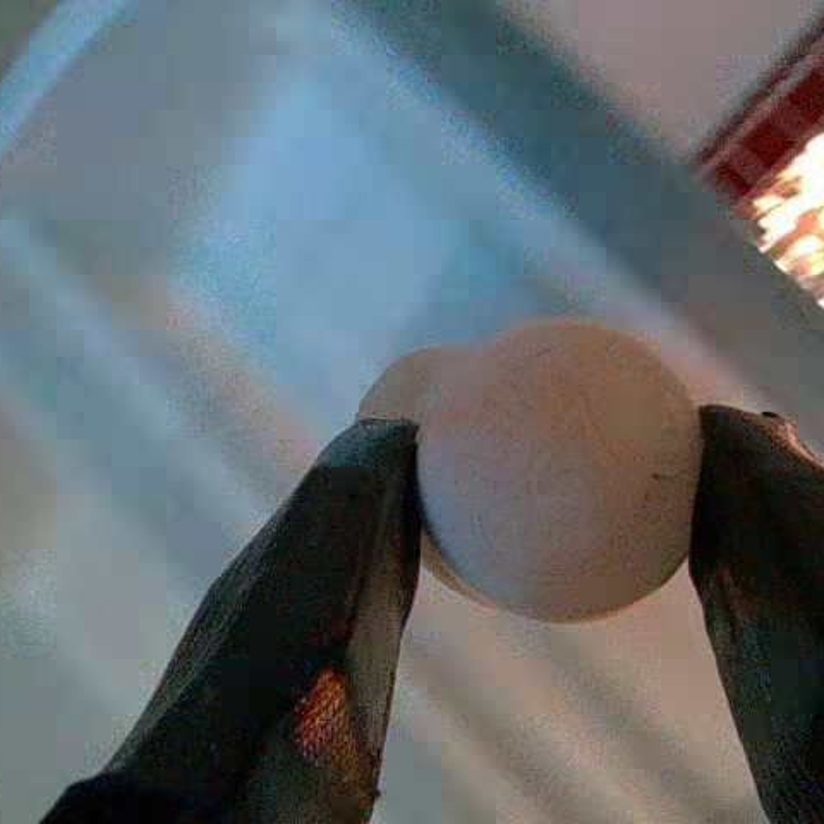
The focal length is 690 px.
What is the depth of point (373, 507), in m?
0.073
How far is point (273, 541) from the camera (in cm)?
6.9
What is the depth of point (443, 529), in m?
0.085
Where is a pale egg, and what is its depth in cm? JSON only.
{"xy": [557, 464], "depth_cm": 8.4}
